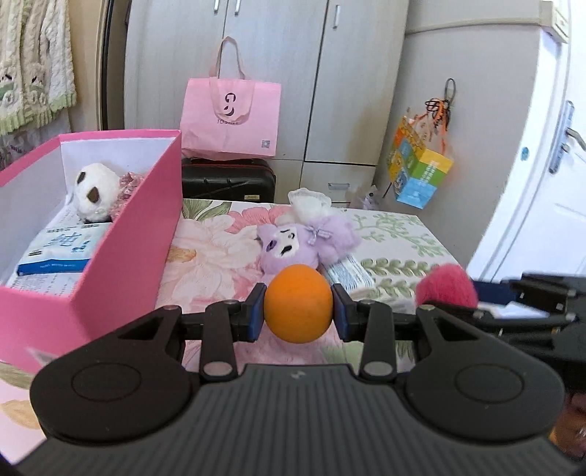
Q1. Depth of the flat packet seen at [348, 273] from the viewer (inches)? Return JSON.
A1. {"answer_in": 10.6}

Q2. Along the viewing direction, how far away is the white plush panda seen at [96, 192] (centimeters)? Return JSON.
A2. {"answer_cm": 25.7}

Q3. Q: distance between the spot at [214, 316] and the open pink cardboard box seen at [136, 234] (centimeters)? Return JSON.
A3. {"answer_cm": 11.4}

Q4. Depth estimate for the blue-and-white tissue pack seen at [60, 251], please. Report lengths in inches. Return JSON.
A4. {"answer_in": 8.1}

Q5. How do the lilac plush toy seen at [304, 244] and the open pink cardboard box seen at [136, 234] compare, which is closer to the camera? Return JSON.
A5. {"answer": "open pink cardboard box"}

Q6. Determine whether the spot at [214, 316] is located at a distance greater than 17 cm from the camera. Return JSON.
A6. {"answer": false}

